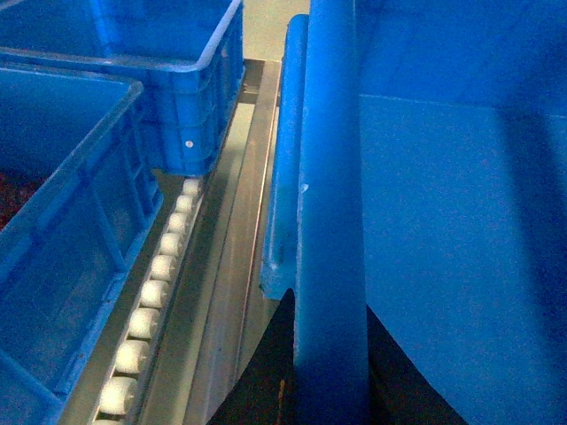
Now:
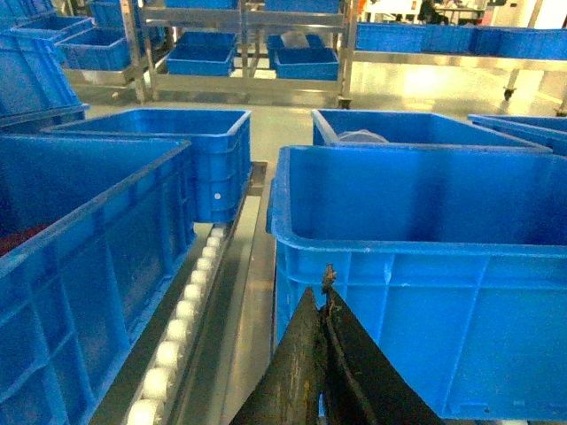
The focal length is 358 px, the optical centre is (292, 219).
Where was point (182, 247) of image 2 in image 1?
[140, 224]
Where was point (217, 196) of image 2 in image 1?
[189, 144]
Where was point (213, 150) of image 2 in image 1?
[180, 89]
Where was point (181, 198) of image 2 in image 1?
[131, 172]
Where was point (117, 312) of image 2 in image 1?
[33, 385]
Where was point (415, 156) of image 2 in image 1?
hidden
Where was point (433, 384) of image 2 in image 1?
out of view
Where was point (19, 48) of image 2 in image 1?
out of view
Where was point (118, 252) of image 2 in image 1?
[22, 319]
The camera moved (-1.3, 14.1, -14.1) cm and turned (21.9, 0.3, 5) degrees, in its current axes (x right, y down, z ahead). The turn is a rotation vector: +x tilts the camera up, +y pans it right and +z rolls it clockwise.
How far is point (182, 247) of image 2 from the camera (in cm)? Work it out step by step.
Same point in image 1: (140, 224)
Lens distortion: small
Without the rotation = (140, 224) rotated by (-21.9, -0.3, -5) degrees = (131, 384)
Disparity in y = 384 − 247 = 137 px
Pixels from centre = 384 − 219 = 165 px
Depth = (focal length × move down − pixels from centre × move ahead) ÷ disparity = (358 × 14.1 − 165 × (-14.1)) ÷ 137 = (5047.8 − (-2326.5)) ÷ 137 = 7374.3 ÷ 137 = 53.8 cm
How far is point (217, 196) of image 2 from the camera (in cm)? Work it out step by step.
Same point in image 1: (189, 144)
Lens distortion: small
Without the rotation = (189, 144) rotated by (-21.9, -0.3, -5) degrees = (187, 292)
Disparity in y = 292 − 196 = 96 px
Pixels from centre = 292 − 219 = 73 px
Depth = (focal length × move down − pixels from centre × move ahead) ÷ disparity = (358 × 14.1 − 73 × (-14.1)) ÷ 96 = (5047.8 − (-1029.3)) ÷ 96 = 6077.1 ÷ 96 = 63.3 cm
